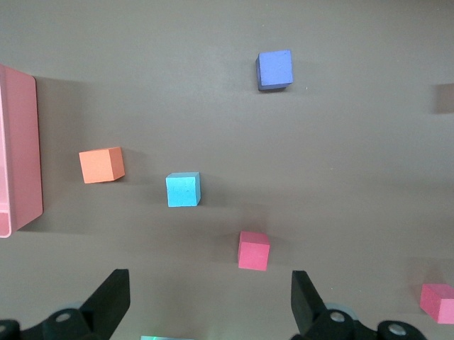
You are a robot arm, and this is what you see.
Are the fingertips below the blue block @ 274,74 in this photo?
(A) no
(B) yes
B
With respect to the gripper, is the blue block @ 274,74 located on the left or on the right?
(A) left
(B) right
B
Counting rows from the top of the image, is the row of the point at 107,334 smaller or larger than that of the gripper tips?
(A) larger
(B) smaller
A
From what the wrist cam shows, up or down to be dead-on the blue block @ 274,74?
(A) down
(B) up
B
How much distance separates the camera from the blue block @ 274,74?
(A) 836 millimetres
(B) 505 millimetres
B
